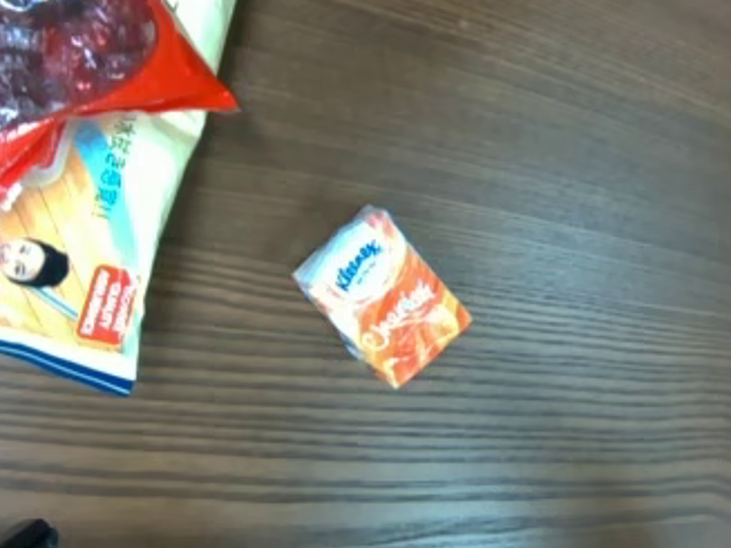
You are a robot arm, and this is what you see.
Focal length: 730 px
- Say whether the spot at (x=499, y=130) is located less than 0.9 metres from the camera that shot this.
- Yes.
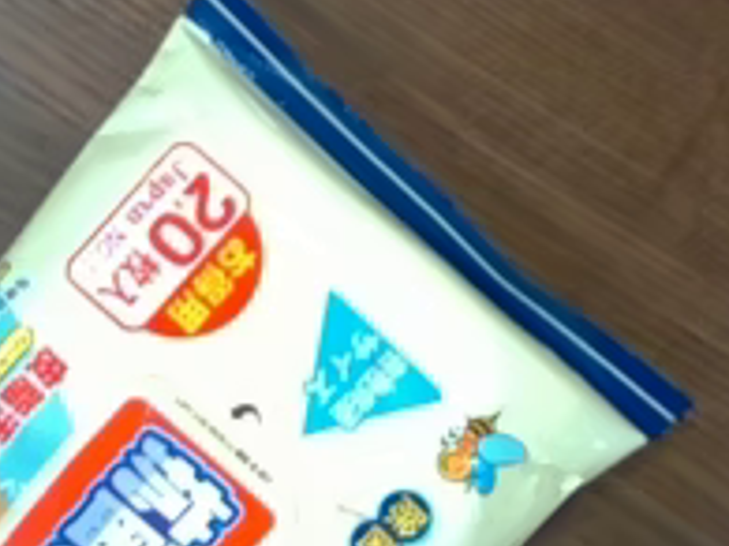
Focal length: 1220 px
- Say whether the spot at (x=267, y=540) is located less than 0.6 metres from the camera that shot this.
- Yes.
